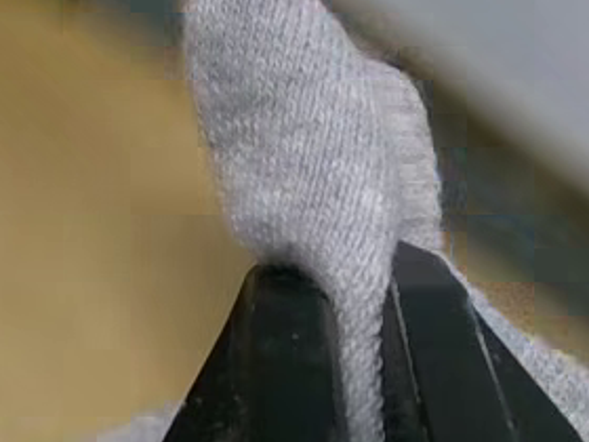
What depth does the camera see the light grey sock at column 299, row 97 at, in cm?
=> about 9.4 cm
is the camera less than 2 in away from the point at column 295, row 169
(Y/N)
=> N
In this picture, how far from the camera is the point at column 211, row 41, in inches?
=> about 3.8 in
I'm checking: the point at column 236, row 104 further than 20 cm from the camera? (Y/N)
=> N
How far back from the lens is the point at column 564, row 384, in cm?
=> about 10.3 cm
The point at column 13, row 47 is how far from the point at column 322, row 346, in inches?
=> about 4.7 in
